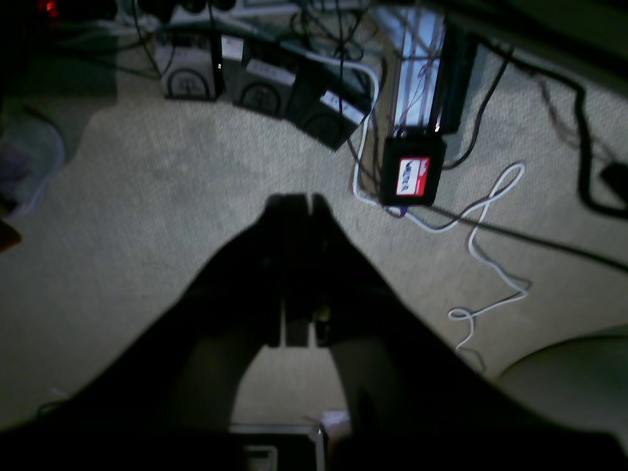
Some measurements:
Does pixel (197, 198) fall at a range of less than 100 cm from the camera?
Yes
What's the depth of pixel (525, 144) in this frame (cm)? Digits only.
67.0
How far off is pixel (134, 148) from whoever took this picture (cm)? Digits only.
63.5
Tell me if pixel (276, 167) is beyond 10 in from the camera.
Yes
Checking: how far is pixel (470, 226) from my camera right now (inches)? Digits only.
30.4
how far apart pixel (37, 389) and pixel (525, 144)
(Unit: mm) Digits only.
1567
